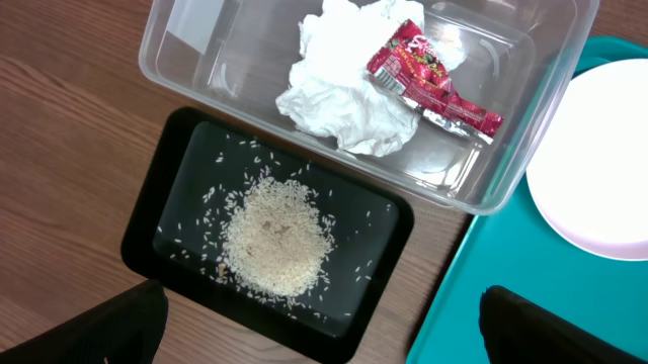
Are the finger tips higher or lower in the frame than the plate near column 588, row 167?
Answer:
lower
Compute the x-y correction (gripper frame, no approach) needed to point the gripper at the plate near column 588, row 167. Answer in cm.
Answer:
26.2 to the right and 5.6 down
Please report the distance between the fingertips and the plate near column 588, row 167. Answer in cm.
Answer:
35.2
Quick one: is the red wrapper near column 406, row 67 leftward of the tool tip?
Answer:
no
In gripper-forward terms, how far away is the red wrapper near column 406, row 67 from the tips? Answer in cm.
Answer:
26.0
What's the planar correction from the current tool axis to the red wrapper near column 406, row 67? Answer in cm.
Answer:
7.7 to the right and 3.4 up
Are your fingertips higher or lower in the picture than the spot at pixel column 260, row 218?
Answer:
lower
